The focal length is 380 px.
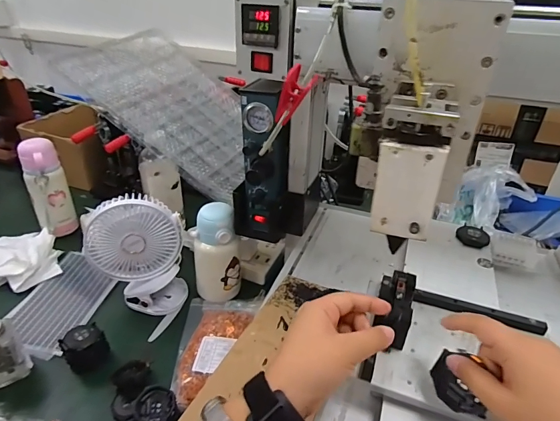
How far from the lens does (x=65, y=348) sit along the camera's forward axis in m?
0.535

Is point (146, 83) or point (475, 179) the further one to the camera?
point (475, 179)

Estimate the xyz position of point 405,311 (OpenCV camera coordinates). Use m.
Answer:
(0.129, 0.103, 0.385)

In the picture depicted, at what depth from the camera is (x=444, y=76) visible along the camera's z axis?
1.189 feet

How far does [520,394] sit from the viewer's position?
27.3 centimetres

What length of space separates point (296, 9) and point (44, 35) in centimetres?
146.0

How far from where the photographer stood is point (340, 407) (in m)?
0.381

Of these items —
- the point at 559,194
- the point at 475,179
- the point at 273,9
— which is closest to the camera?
the point at 273,9

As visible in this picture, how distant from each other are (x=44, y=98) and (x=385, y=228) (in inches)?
54.36

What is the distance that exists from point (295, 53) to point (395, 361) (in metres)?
0.379

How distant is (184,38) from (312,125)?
3.273 feet

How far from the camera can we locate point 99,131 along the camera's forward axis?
0.899 meters

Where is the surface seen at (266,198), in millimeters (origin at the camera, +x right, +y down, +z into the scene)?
(-21, -20, 597)

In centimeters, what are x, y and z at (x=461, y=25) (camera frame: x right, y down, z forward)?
(16.3, -16.6, 33.8)

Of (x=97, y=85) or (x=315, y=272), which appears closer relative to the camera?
(x=315, y=272)

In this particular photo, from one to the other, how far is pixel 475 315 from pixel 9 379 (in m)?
0.611

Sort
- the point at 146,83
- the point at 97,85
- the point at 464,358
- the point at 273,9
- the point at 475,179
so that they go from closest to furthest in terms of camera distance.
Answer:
the point at 464,358
the point at 273,9
the point at 97,85
the point at 146,83
the point at 475,179

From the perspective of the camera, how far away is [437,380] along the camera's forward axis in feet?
1.125

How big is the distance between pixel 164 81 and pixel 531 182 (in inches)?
34.18

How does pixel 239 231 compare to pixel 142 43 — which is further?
pixel 142 43

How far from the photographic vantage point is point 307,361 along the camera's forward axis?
29.3cm

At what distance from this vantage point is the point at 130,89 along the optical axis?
0.740 meters

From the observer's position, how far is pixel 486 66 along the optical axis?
0.346 m
